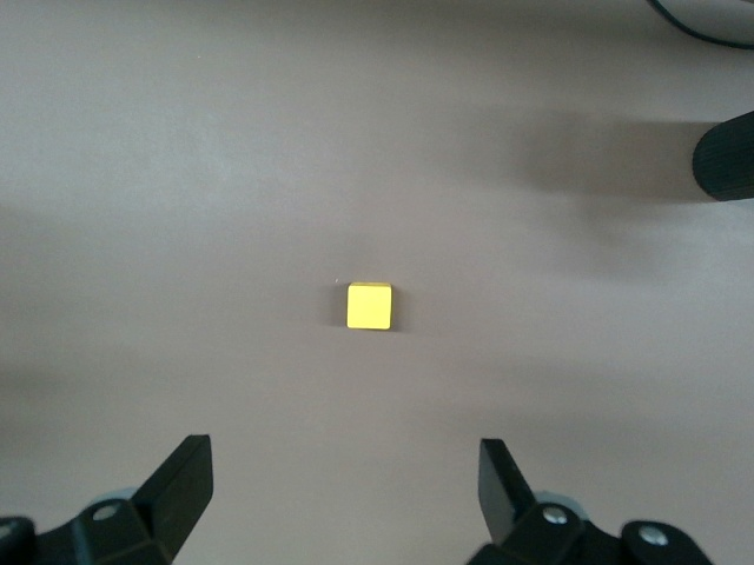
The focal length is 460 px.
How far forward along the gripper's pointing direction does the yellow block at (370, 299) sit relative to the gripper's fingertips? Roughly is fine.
37 centimeters
